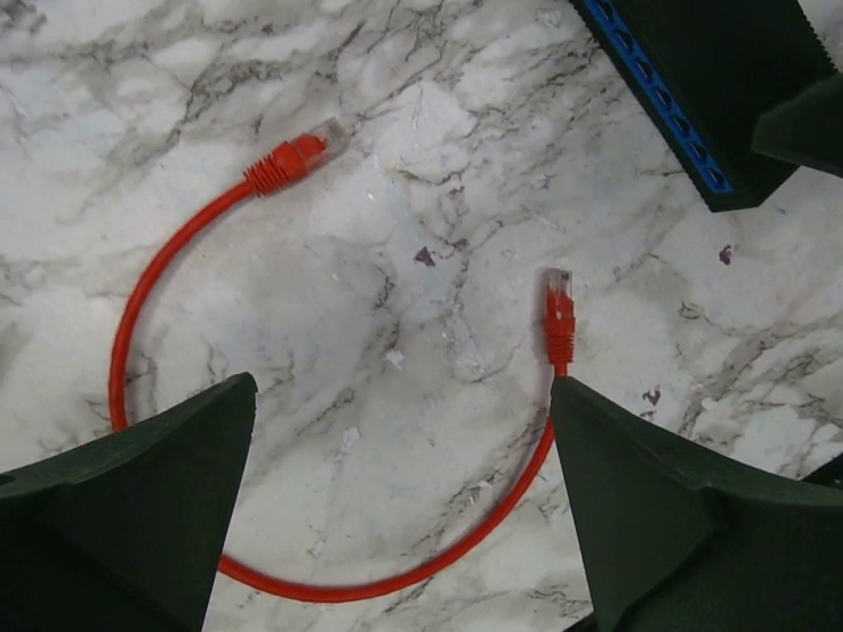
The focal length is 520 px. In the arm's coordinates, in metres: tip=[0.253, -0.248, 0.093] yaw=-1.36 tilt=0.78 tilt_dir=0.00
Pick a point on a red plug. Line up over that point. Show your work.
Red plug: pixel (560, 323)
Going straight down, the gripper lands at: (374, 345)
Gap right in the picture: about 0.081 m
Gap up in the picture: about 0.008 m
Picture right, in the arm's axes = (cos(yaw), sin(yaw)) = (cos(-1.36), sin(-1.36)) = (0.209, -0.978)
Picture up, in the arm's axes = (-sin(yaw), cos(yaw)) = (0.978, 0.209)
Move = gap right * picture right + gap up * picture up = 0.081 * (0.209, -0.978) + 0.008 * (0.978, 0.209) = (0.025, -0.078) m
Goal = tip + move = (0.253, -0.248) + (0.025, -0.078) = (0.278, -0.326) m
Distance to move = sqrt(0.025^2 + (-0.078)^2) = 0.082 m
Lined up before moving (within 0.02 m)? 0.082 >= 0.02, so no
